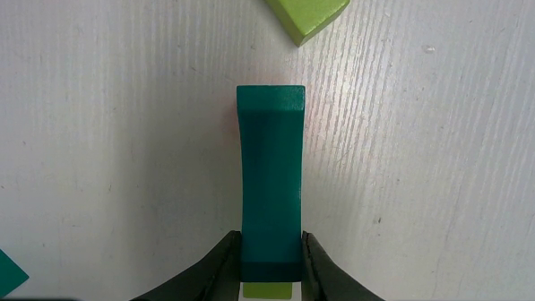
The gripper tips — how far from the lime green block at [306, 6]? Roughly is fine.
around 10 centimeters
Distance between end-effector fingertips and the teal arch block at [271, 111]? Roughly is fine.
around 5 centimeters
